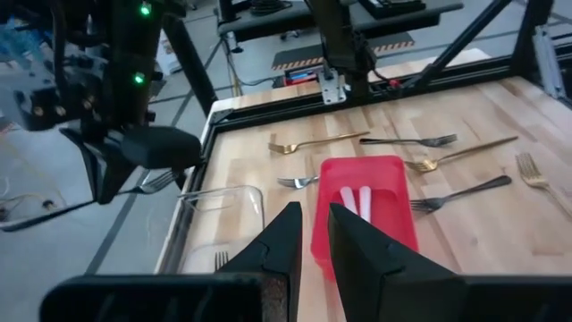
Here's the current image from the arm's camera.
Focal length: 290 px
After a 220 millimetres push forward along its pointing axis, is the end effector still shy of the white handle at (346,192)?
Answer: Yes
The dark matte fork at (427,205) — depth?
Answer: 445 millimetres
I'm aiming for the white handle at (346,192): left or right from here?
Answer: Right
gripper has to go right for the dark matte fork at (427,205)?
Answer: Yes
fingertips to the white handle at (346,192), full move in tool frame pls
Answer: 86 millimetres to the right; 157 millimetres down; 346 millimetres forward
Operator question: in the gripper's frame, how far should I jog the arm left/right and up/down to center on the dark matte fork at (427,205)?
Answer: 204 millimetres to the right; 157 millimetres down
